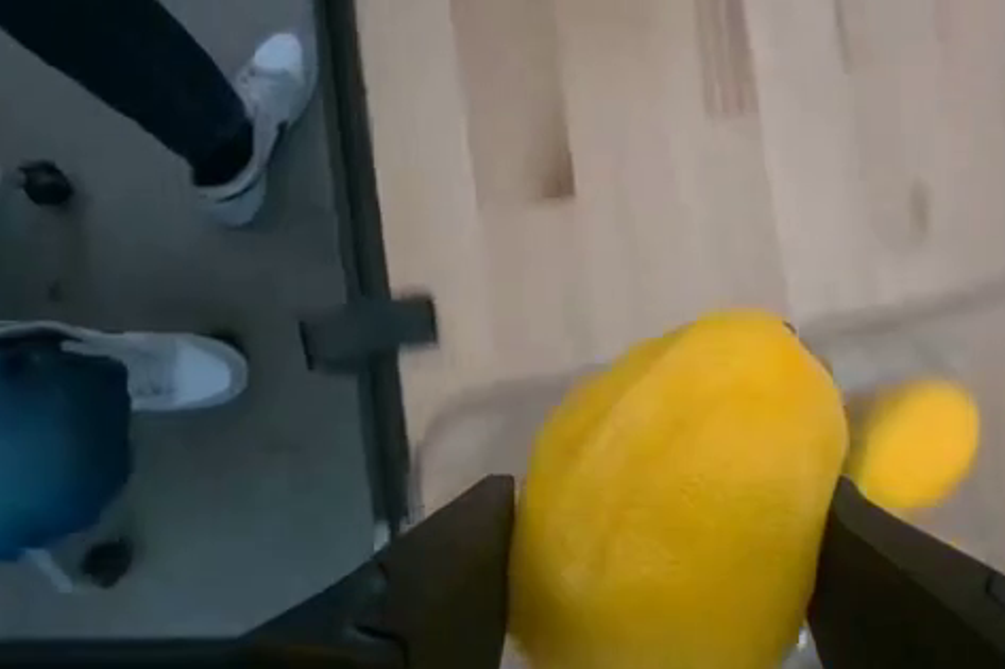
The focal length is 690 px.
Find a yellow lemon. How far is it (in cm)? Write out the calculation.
Position in the image: (678, 519)
Edges: (521, 492), (816, 564)
Apparent size = sqrt((816 - 521)^2 + (564 - 492)^2) = 304 px
Actual size: about 4.1 cm
Distance from the camera = focal length * actual size / apparent size = 690 * 4.1 / 304 = 9.3 cm
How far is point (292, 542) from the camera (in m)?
1.05
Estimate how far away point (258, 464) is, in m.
1.05
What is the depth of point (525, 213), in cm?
33.1
